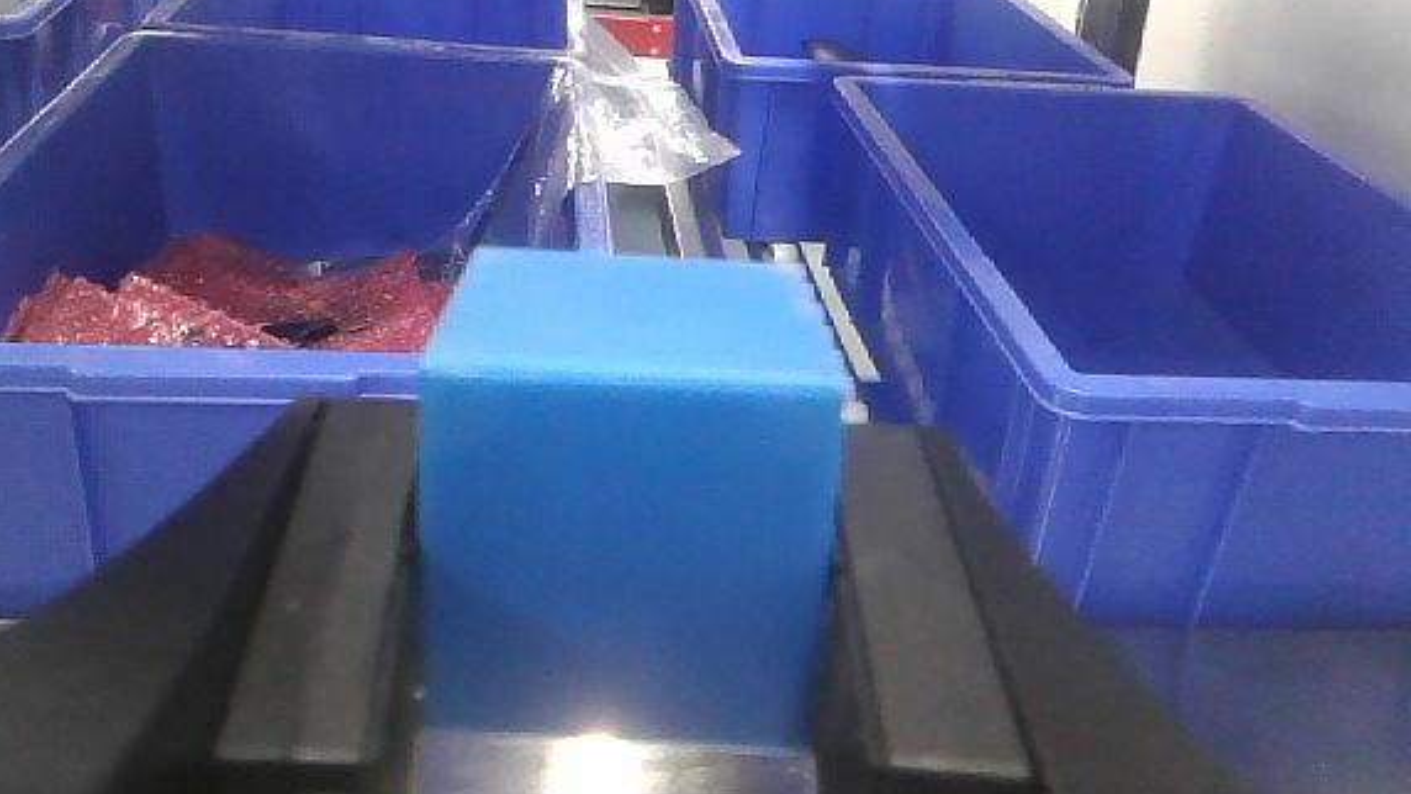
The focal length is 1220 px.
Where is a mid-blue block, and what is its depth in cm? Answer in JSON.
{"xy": [627, 487], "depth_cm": 9.5}
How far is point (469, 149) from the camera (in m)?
0.959
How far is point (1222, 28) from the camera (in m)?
1.233
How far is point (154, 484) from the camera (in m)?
0.551
